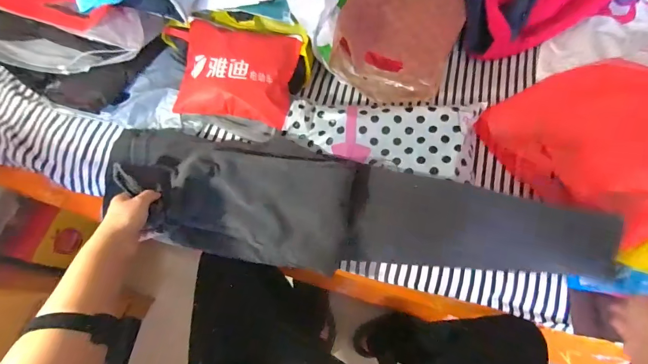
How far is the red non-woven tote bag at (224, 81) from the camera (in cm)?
68.3
